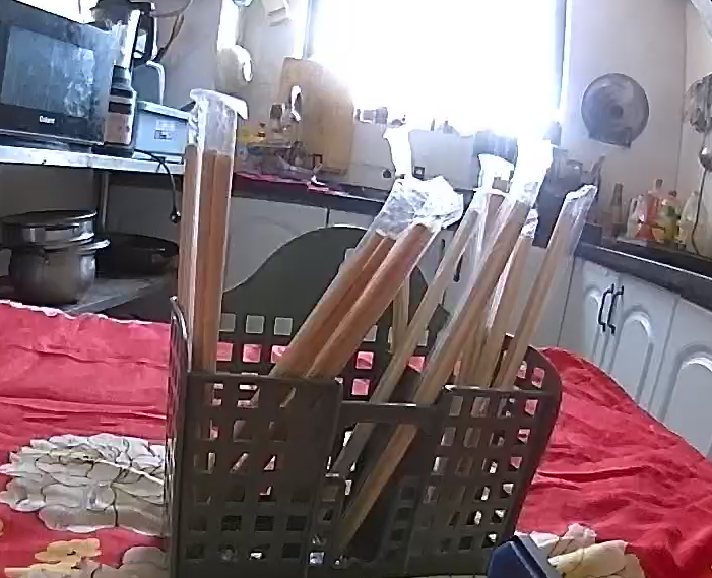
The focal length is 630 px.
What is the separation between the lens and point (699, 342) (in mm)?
1023

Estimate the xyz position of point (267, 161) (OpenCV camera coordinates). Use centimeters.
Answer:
(-32.9, -50.2, 239.9)

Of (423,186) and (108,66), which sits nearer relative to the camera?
(423,186)

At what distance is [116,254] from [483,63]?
1.711 meters

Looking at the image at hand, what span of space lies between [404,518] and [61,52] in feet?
3.804

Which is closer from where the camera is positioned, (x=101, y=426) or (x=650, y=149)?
(x=101, y=426)

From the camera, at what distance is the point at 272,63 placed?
2493 mm

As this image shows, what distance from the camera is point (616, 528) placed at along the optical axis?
1.178 feet

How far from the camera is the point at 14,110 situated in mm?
986

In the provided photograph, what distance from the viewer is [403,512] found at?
26.8 centimetres

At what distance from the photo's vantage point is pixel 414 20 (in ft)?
8.360

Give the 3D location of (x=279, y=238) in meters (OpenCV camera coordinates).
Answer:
(-0.245, -0.167, 2.042)

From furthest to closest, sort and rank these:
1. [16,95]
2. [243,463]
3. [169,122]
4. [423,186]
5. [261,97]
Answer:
[261,97] > [169,122] > [16,95] > [243,463] > [423,186]

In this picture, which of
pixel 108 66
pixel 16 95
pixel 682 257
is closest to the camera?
pixel 16 95

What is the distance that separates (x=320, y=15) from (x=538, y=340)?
1638mm

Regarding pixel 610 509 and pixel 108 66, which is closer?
pixel 610 509

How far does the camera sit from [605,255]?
1618 millimetres

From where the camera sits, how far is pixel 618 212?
2.340 m

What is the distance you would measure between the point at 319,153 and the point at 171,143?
0.742 m

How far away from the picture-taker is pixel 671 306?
117.9 centimetres

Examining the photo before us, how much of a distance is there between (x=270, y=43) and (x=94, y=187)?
998 millimetres

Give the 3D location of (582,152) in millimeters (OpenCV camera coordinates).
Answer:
(939, -570, 2419)

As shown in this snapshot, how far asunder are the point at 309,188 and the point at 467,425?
1.798m
